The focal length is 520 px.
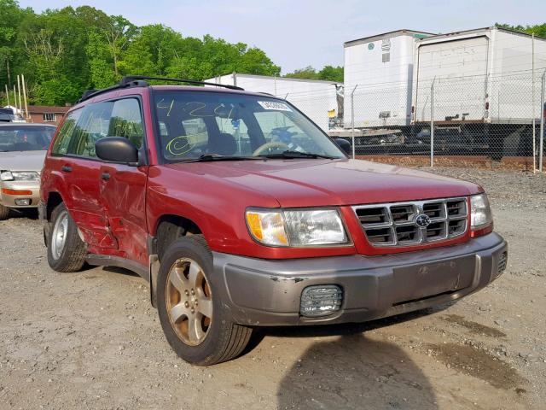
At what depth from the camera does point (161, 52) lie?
73375 millimetres

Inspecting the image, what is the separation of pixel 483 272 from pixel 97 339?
8.43ft

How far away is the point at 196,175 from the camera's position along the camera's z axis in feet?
10.4

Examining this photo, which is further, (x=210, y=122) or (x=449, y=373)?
(x=210, y=122)

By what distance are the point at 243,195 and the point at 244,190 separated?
0.04 m

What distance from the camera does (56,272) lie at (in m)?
5.34

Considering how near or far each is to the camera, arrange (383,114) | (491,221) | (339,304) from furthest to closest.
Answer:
(383,114) > (491,221) > (339,304)

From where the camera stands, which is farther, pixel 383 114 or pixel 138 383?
pixel 383 114

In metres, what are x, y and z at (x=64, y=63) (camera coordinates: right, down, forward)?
(-30.00, -20.31, 75.19)

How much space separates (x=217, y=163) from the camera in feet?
11.5

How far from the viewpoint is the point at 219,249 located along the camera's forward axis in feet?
9.23

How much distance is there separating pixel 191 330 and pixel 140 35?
7738cm

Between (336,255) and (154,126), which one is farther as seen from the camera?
(154,126)

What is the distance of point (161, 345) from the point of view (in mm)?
3484

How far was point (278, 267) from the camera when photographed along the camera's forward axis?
260cm

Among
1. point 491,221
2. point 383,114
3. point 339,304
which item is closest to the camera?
point 339,304

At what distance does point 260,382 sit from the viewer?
297 cm

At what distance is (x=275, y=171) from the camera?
128 inches

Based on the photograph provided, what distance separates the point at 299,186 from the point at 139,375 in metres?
1.46

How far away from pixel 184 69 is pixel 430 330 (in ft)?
197

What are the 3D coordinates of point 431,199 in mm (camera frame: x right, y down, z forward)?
(918, -32, 3033)

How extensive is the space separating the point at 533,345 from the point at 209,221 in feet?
7.48

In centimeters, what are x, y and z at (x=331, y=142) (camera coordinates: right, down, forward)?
(51, -55, 459)
